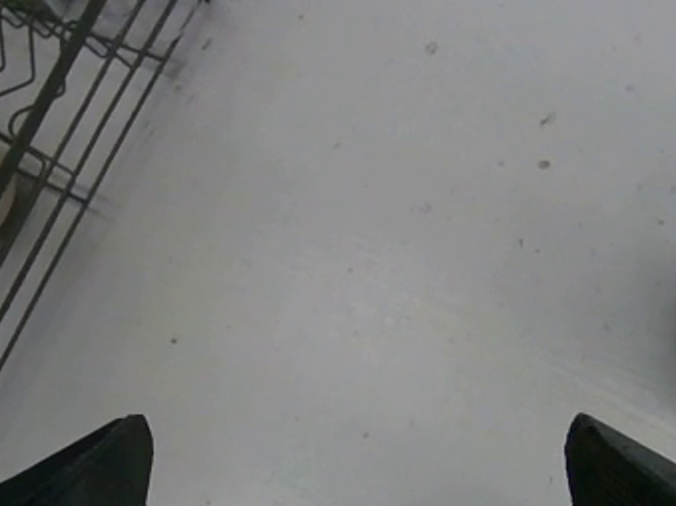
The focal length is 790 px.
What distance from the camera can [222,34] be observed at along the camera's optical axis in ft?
1.816

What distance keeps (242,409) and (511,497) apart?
0.540 feet

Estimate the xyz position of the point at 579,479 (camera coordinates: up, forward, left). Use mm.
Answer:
(-39, 133, -42)

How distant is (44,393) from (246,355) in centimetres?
14.8

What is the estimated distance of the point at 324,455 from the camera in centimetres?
43.5

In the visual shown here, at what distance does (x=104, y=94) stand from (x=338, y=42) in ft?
0.585

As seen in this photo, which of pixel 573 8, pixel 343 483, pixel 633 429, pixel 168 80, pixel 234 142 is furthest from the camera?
pixel 168 80

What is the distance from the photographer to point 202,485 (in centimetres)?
45.6

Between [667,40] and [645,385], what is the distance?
194mm

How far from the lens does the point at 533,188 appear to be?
440mm

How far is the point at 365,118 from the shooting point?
0.492 m

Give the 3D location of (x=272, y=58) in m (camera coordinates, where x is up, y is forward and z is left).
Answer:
(0.128, 0.532, 0.043)

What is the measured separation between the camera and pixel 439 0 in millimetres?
499

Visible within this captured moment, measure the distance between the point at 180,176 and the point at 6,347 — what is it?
0.167 meters

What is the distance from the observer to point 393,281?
45.2cm

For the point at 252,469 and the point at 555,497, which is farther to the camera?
the point at 252,469

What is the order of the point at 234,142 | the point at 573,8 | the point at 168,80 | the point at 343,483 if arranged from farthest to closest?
the point at 168,80 → the point at 234,142 → the point at 573,8 → the point at 343,483

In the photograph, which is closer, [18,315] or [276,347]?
[276,347]

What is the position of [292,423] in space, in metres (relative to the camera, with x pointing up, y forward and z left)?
(-0.098, 0.448, 0.026)

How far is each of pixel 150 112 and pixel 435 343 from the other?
26.6cm

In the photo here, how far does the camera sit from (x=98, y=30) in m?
0.583

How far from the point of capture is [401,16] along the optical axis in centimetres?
50.5

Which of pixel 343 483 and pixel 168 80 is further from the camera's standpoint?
pixel 168 80
